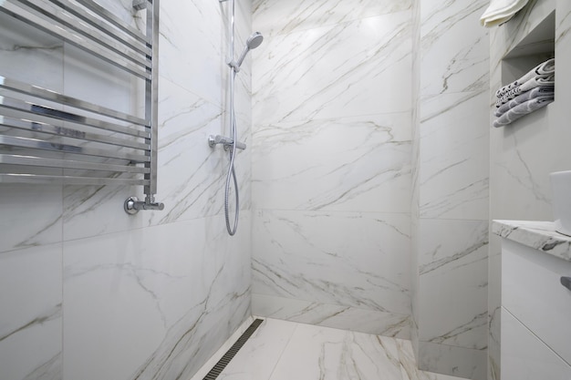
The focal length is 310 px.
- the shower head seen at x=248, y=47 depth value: 4.9 feet.
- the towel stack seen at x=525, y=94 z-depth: 3.3 feet.
